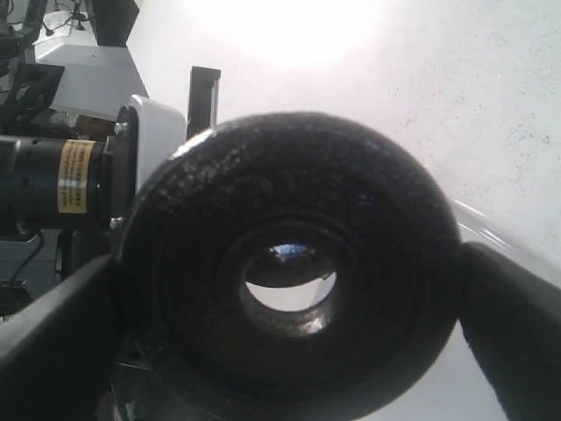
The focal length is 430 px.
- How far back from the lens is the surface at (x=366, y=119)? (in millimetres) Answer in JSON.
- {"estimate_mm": 421}
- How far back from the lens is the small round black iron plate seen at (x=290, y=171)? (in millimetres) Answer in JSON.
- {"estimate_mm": 93}
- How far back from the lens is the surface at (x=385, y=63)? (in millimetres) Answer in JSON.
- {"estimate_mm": 420}
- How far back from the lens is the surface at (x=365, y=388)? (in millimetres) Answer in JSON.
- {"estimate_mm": 60}
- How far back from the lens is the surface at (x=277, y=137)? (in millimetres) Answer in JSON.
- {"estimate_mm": 92}
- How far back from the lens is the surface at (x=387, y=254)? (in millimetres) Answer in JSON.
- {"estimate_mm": 97}
